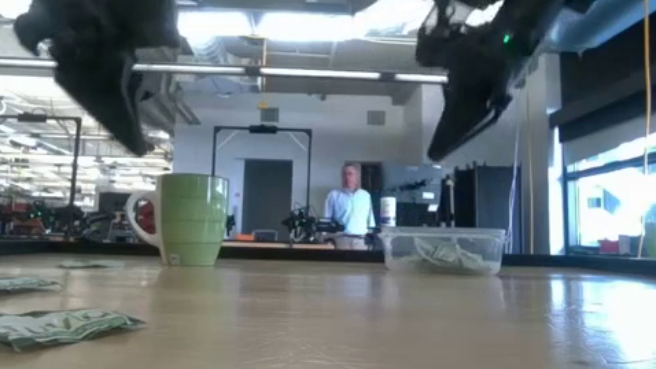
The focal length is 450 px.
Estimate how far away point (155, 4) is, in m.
0.38
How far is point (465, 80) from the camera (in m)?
0.43
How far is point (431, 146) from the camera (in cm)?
47.1
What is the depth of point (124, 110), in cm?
37.1
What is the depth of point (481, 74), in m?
0.38
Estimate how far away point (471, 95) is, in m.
0.43
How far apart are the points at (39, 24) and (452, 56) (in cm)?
32.2
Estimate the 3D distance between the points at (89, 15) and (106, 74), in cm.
6.9
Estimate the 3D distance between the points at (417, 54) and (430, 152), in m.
0.10
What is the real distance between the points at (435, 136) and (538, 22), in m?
0.14
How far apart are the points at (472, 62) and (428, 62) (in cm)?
12.0
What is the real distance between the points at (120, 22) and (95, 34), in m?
0.03
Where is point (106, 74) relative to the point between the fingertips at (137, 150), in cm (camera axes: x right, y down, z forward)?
-1.9, -6.1, -1.9
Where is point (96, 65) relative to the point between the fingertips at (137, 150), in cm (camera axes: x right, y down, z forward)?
-2.0, -6.4, -3.6
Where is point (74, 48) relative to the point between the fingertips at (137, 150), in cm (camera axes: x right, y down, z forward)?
-3.3, -7.4, -4.4
